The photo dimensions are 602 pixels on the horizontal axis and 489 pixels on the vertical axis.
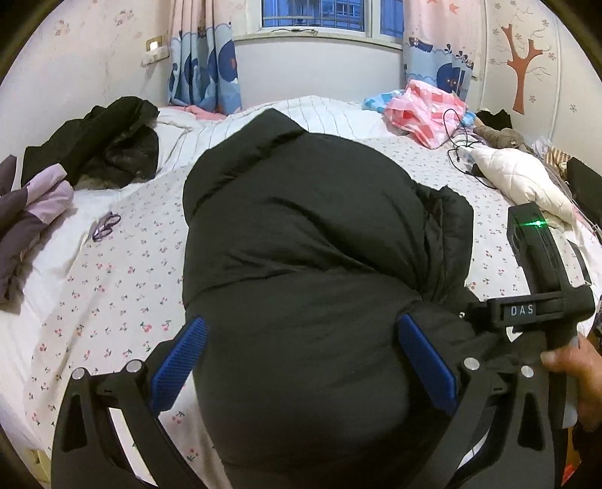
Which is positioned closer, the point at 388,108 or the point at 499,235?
the point at 499,235

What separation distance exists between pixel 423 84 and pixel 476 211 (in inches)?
27.99

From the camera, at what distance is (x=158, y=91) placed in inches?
29.34

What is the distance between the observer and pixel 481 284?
260mm

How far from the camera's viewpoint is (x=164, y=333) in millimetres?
218

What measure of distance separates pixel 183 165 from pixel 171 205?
0.230 meters

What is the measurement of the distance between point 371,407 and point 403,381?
0.068ft

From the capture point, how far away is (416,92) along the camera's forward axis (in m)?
0.718

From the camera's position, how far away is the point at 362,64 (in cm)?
84.0

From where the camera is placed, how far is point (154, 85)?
0.717m

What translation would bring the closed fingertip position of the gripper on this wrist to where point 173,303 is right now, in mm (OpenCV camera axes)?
(-156, 27, 118)

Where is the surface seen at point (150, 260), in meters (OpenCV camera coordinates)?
(-0.232, 0.011, 0.302)

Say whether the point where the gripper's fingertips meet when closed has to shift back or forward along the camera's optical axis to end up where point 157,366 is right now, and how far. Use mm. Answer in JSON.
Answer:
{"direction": "back", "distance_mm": 65}

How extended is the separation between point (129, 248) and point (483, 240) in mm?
628

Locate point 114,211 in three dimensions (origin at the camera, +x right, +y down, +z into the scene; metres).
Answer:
(-0.443, -0.097, 0.411)

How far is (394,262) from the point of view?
6.06 inches

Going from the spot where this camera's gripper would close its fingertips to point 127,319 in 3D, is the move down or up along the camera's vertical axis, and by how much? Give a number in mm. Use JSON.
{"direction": "down", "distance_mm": 50}

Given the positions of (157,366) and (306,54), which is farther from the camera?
(306,54)

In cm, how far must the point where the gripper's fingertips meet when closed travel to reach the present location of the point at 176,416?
16.6

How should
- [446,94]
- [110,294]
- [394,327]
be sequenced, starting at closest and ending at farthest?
[394,327] → [110,294] → [446,94]

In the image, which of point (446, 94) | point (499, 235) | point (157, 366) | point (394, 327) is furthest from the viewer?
point (446, 94)

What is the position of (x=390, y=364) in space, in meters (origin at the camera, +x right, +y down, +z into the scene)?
(0.044, 0.056, 0.101)

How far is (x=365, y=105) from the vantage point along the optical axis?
84.7 cm

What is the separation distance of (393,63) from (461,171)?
2.592 feet

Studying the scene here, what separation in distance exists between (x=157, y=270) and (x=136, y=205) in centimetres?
25.3

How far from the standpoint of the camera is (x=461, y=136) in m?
0.654

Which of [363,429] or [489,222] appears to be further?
[489,222]
